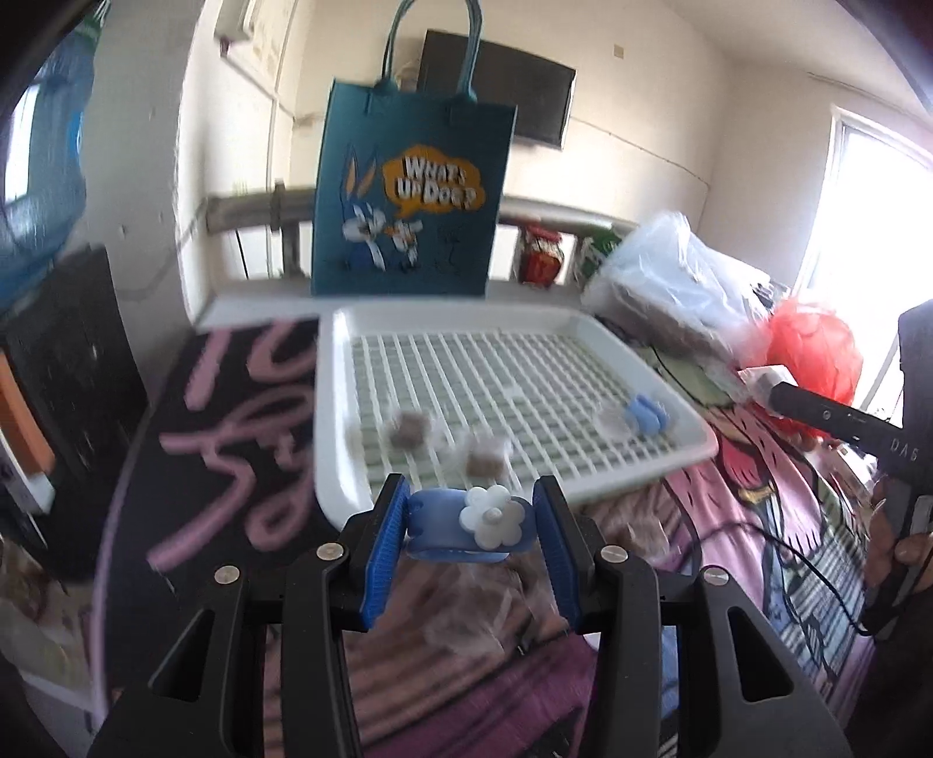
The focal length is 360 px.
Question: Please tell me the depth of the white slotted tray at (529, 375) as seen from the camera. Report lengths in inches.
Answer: I'd say 13.3 inches.

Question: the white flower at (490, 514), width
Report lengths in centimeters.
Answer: roughly 2.2 centimeters

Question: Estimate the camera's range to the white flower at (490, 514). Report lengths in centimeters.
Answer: 10.4 centimeters from the camera.

